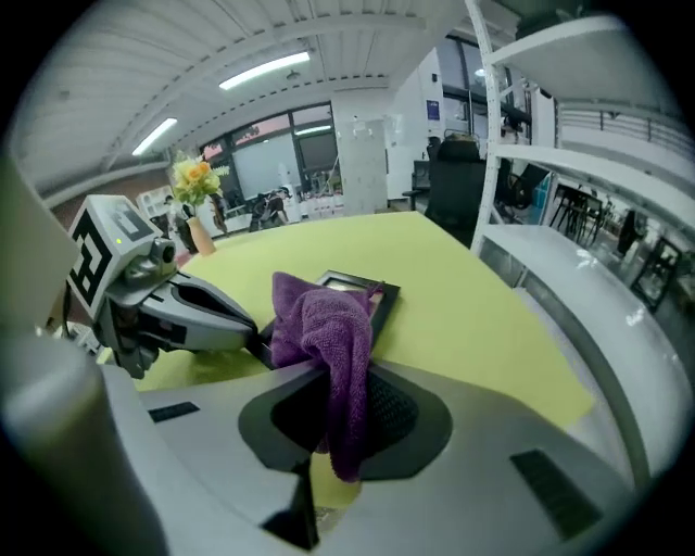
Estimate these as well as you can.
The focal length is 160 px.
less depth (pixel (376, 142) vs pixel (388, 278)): pixel (388, 278)
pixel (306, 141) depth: 2.97 m
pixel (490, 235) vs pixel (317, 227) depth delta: 0.15 m
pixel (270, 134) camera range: 2.78 m
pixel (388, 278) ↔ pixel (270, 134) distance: 4.50 m
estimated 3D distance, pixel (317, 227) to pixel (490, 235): 0.79 m
